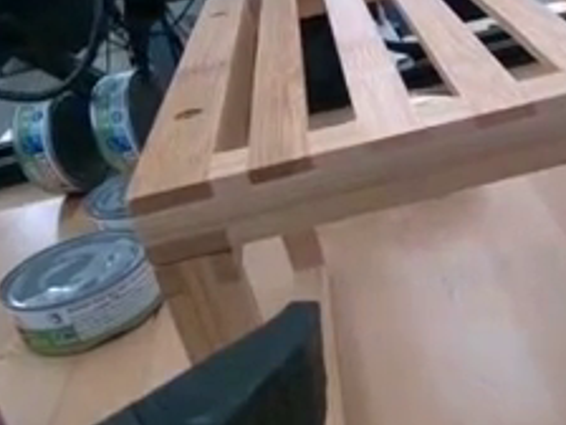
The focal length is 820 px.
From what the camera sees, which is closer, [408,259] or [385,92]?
[385,92]

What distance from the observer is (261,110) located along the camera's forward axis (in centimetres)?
23.4

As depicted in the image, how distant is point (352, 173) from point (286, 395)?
112mm

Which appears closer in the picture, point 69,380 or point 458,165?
point 458,165

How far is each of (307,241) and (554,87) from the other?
1.007 feet

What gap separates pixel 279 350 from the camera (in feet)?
0.31

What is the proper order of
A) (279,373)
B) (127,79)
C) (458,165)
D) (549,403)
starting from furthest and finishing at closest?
(127,79) → (549,403) → (458,165) → (279,373)

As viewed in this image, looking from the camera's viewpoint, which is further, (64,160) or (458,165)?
(64,160)

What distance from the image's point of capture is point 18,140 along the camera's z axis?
0.76m

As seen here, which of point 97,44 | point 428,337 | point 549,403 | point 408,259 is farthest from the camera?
point 97,44

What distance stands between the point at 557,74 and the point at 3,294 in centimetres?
41.8

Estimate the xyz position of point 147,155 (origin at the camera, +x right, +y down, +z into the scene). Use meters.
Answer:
(-0.034, -0.015, 0.229)

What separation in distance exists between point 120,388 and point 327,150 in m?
0.30

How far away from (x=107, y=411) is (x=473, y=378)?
19.8 centimetres

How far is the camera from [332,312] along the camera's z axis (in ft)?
1.42

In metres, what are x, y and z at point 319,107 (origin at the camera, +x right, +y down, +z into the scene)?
(0.013, -0.034, 0.269)

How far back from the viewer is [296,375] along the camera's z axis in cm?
9.5

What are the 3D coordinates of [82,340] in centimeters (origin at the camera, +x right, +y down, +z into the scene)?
(-11.3, 7.4, 51.3)

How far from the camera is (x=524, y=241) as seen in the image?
0.44m

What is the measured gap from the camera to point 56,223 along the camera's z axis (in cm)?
72.2

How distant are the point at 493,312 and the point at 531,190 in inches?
5.31

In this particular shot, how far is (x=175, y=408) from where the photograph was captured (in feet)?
0.26

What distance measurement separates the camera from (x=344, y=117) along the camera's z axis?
0.21m
